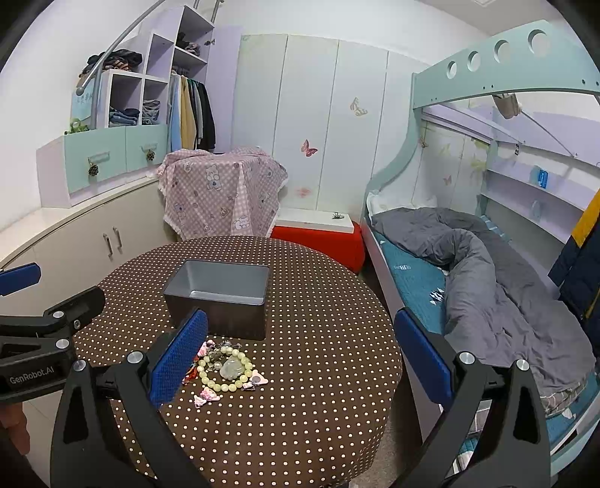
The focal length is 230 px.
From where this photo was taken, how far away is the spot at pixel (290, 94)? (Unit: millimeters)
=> 1485 millimeters
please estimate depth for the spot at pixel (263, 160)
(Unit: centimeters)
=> 138.1 centimeters
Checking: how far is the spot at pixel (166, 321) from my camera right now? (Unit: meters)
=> 0.306 meters
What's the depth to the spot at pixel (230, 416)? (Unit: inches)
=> 7.6 inches
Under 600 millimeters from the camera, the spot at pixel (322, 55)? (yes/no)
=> no
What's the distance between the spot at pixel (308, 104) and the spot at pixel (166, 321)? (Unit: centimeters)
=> 170.6 centimeters
